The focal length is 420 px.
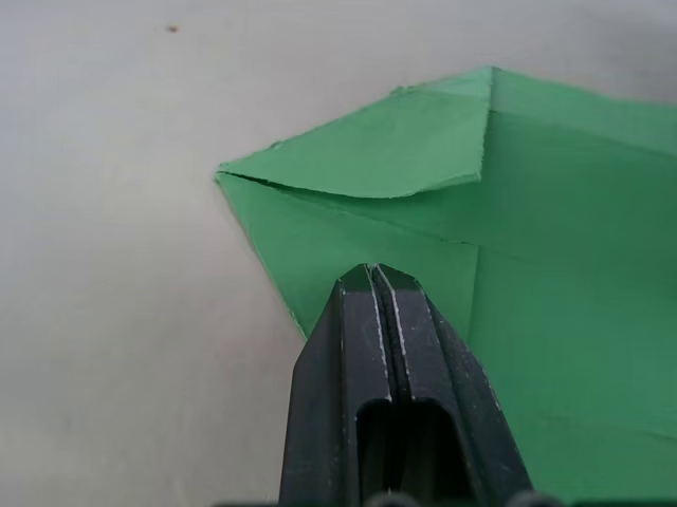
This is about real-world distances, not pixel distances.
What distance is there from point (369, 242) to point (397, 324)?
0.148 feet

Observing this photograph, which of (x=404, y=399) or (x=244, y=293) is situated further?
(x=244, y=293)

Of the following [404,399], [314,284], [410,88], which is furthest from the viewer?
[410,88]

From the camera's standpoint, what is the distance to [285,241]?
0.361 feet

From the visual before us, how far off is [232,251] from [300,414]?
67 mm

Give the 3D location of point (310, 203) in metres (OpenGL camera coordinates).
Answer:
(-0.008, 0.013, -0.114)

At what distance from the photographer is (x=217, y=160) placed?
0.442ft

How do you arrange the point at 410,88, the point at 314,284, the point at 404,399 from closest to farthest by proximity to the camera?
the point at 404,399 → the point at 314,284 → the point at 410,88

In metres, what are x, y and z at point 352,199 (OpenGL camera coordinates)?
(0.004, 0.015, -0.116)

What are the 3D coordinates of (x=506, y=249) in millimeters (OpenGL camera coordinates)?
(46, 1, -113)

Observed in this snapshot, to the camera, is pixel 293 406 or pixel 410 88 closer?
pixel 293 406

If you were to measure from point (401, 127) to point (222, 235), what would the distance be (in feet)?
0.223

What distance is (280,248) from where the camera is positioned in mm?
110

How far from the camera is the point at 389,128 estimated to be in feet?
0.452

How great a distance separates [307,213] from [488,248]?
0.050 m

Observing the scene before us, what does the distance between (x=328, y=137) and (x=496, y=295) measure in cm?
7.2

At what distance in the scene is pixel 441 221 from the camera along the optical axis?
0.379ft

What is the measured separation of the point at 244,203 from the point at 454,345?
0.076 m

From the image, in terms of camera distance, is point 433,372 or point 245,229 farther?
point 245,229

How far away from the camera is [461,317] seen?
0.100 metres

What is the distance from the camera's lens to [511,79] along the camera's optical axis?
0.551 feet

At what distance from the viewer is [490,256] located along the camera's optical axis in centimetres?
11.2

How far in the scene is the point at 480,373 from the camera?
0.063 metres
